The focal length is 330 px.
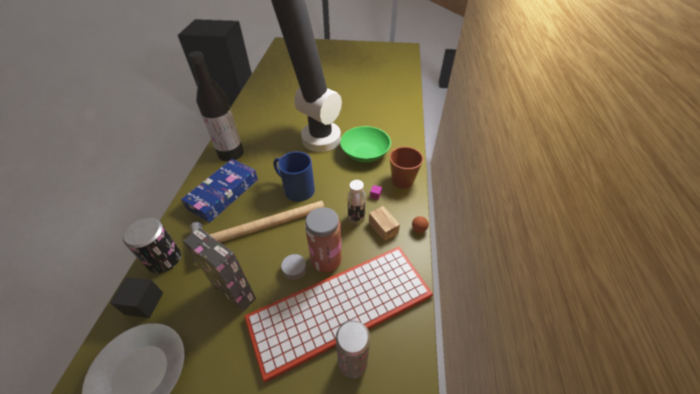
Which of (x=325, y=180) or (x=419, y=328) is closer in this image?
(x=419, y=328)

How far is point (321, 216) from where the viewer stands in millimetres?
643

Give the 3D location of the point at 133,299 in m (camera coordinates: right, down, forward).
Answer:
(-0.411, 0.194, 0.631)

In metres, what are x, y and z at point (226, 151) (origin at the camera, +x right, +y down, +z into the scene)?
(-0.350, -0.130, 0.944)

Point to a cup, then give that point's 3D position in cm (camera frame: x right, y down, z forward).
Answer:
(405, 161), at (15.0, -9.7, 90.5)

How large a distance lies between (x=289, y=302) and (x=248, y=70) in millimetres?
1953

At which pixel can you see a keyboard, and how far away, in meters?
[329,306], 0.659 meters

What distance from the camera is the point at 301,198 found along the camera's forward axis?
0.858 metres

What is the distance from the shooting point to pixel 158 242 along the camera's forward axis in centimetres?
67.2

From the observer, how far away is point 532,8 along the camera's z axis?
2.381 feet

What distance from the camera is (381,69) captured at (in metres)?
1.336

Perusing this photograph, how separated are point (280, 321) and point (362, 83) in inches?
36.80

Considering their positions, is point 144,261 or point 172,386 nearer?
point 172,386

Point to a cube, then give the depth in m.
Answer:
(137, 297), 0.633 m

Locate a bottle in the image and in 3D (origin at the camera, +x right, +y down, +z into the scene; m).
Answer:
[216, 112], at (-0.343, -0.217, 0.850)

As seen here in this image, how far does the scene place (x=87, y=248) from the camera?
1.623 m

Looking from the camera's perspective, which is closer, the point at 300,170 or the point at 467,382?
the point at 300,170

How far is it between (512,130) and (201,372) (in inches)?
32.43

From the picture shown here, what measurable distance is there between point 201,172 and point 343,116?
1.570 feet

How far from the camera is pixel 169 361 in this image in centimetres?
60.1

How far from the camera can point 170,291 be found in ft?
2.295
